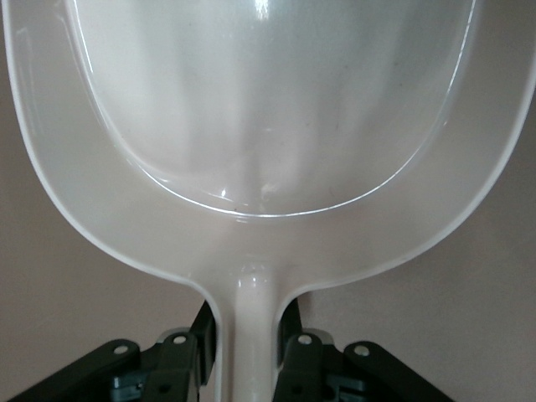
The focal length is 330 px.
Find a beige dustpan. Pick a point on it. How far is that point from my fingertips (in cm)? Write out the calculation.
Where the fingertips would meet: at (250, 327), depth: about 16.4 cm
Beige dustpan: at (268, 126), depth: about 17.7 cm
Ahead = object depth - fingertip depth = 17.7 - 16.4 = 1.3 cm
Right of the fingertips: about 0.9 cm
Down from the fingertips: about -10.5 cm
Distance = sqrt(ahead^2 + right^2 + down^2) = sqrt(1.3^2 + 0.9^2 + (-10.5)^2) = 10.6 cm
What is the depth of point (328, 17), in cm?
16.0
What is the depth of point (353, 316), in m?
0.210
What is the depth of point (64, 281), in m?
0.233
